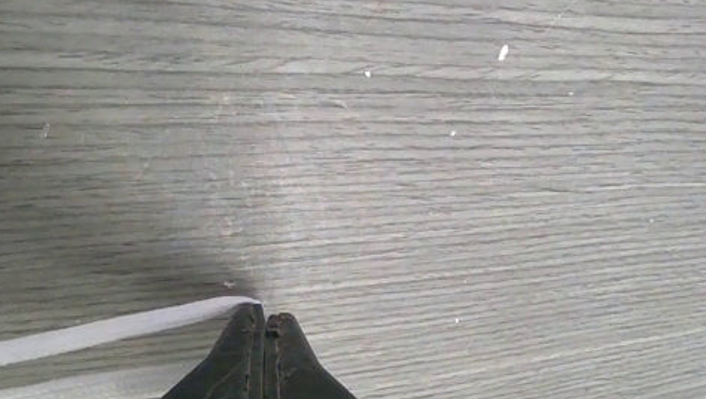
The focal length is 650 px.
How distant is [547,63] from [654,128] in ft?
0.157

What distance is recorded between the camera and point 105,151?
132 mm

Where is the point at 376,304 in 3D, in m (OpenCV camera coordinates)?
(0.006, 0.028, 0.172)

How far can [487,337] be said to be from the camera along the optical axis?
0.193 meters

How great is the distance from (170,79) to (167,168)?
19 mm

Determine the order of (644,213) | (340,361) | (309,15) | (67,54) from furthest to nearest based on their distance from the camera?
(644,213) > (340,361) > (309,15) > (67,54)

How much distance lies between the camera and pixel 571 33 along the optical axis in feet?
0.602

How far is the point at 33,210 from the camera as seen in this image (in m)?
0.128

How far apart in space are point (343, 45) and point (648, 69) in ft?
0.323

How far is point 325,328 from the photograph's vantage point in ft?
0.546

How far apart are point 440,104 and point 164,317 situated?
0.086 metres

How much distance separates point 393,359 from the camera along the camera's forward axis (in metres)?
0.179

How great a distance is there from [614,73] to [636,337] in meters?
0.089

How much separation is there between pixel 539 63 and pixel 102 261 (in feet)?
0.405

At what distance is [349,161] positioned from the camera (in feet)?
0.524

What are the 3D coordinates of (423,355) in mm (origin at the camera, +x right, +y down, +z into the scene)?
(20, 44, 183)

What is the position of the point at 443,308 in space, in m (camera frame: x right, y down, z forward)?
(0.025, 0.031, 0.183)

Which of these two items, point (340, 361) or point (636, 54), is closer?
point (340, 361)

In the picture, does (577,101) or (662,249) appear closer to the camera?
(577,101)

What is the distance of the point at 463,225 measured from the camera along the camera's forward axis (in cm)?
18.0

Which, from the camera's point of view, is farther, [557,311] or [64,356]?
[557,311]

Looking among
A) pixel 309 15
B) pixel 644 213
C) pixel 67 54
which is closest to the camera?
pixel 67 54

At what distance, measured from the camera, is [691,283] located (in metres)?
0.230
